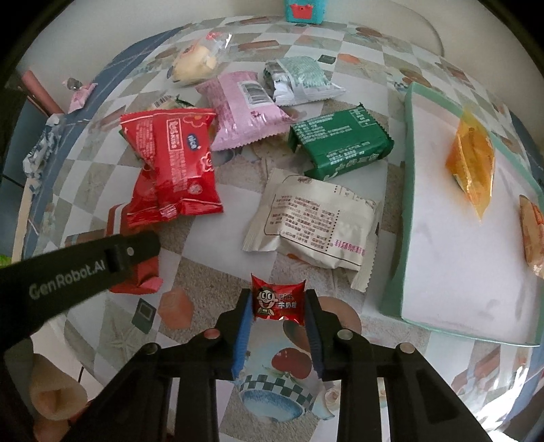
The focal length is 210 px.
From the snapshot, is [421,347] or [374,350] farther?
[421,347]

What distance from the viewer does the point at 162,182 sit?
4.36 inches

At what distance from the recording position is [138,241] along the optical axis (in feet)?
0.353

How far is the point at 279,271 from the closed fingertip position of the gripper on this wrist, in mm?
17

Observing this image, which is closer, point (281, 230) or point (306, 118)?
point (281, 230)

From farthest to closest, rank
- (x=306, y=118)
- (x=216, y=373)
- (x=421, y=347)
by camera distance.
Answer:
(x=306, y=118), (x=421, y=347), (x=216, y=373)

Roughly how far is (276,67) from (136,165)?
0.171 metres

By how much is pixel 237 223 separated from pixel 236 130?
0.229ft

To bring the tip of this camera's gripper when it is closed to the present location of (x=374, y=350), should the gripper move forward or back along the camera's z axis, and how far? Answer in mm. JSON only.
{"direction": "back", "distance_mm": 61}

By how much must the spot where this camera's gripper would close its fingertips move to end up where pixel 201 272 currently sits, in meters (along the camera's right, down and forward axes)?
(-0.054, -0.013, 0.011)

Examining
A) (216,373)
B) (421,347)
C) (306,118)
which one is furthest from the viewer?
(306,118)

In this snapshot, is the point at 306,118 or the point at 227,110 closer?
the point at 227,110

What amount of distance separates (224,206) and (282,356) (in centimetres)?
11.3

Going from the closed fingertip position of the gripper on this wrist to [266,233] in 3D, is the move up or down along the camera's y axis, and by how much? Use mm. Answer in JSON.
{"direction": "up", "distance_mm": 41}

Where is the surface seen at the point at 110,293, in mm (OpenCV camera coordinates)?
(-148, 48, 139)

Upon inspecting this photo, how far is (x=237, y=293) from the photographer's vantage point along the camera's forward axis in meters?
0.135

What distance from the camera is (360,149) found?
0.416 ft

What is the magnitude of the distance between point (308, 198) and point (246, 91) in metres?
0.101

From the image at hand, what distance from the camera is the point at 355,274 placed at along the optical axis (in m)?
0.115

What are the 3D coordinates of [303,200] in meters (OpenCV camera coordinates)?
(0.017, -0.024, 0.126)

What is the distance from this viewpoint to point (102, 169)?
0.175m

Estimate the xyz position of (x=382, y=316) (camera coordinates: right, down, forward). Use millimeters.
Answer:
(74, 53, 125)

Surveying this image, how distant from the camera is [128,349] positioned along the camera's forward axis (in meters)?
0.126

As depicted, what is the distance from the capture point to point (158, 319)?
0.132 m

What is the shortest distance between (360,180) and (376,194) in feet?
0.056

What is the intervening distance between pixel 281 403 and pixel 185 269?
4.69 inches

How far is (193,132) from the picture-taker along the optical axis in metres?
0.119
